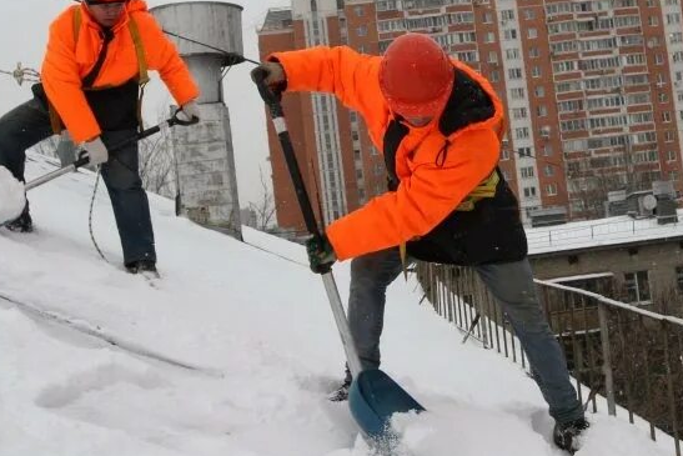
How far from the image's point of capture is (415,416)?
10.3 feet

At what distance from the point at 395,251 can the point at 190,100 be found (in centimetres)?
169

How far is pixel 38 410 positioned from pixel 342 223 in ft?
3.69

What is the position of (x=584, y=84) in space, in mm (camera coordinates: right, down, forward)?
(16247, -9553, 54610)

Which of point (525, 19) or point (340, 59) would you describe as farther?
point (525, 19)

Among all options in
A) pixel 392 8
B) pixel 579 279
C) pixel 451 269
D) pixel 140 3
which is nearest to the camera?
pixel 140 3

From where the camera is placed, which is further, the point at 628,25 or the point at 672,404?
the point at 628,25

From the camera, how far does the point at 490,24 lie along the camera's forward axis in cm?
5430

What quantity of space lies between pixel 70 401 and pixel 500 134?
1720 mm

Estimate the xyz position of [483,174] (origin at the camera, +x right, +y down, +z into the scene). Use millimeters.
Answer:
(512, -192, 2999)

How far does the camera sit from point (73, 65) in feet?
13.9

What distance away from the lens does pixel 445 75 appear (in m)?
2.85

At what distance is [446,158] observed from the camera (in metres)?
2.96

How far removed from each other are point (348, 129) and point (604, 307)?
48.0 m

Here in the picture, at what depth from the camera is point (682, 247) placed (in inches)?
1139

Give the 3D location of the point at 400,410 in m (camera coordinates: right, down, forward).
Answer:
(0.22, 0.66, 3.15)

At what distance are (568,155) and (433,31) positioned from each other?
1191cm

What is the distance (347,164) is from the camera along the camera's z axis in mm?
51586

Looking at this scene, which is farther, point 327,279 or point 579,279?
point 579,279

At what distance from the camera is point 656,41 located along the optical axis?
5496 cm

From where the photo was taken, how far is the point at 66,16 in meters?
4.23

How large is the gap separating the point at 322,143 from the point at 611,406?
163ft

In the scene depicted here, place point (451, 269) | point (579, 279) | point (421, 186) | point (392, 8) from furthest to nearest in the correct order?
point (392, 8) → point (579, 279) → point (451, 269) → point (421, 186)
